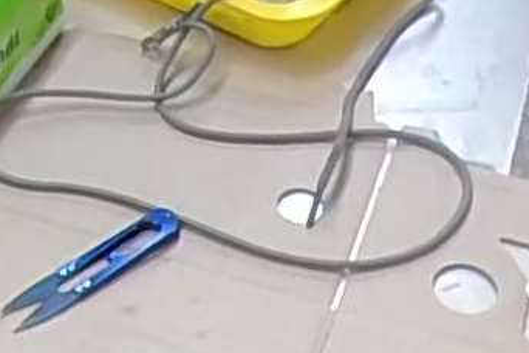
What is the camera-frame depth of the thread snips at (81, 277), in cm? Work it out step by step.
Edges: (2, 316), (169, 210)
Physical size across the view: about 10.1 cm
Size in the image = sqrt((169 - 2)^2 + (316 - 210)^2) = 198 px
Focal length: about 970 px
Depth = focal length * physical size / size in the image = 970 * 10.1 / 198 = 49.5 cm
